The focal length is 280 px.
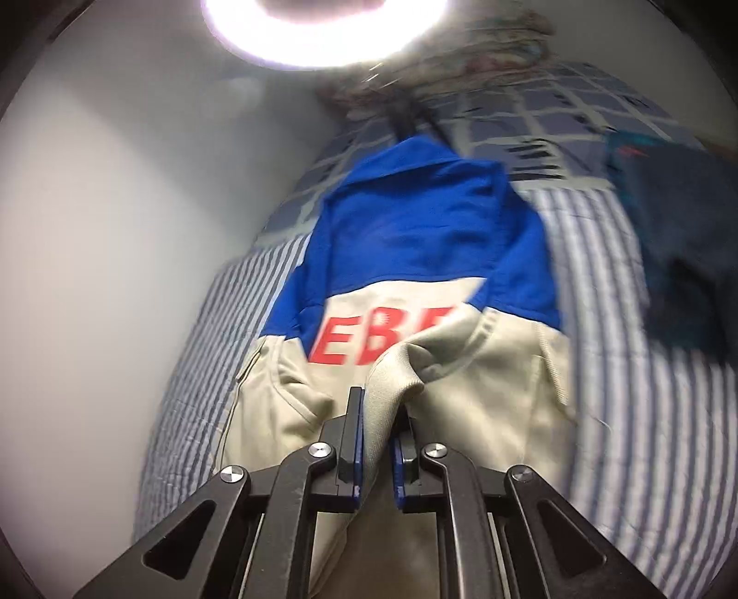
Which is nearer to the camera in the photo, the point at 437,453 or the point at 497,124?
the point at 437,453

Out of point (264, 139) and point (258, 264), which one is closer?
point (258, 264)

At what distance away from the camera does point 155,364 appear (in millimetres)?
410

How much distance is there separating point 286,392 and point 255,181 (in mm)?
578

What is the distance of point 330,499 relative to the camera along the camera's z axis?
0.201 feet

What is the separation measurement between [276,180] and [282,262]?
1.258 ft

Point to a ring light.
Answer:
(322,32)

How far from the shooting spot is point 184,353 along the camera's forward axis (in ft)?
1.389

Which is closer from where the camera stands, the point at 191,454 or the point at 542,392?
the point at 542,392

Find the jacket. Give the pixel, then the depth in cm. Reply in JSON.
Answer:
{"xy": [428, 257], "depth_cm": 26.3}

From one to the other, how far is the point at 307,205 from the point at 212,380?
35.6 centimetres

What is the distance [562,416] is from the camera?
14.6 cm

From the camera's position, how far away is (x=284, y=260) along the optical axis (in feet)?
1.325

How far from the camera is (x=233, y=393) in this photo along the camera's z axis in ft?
1.024

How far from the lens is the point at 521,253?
21.3 cm

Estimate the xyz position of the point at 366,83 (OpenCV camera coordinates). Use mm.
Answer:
(-14, -694, 628)

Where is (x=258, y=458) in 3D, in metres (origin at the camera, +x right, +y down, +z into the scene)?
(-0.095, 0.119, 0.206)

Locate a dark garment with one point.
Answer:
[682,240]

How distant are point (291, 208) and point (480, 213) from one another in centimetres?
41.0

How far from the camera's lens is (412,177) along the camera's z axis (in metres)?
0.298
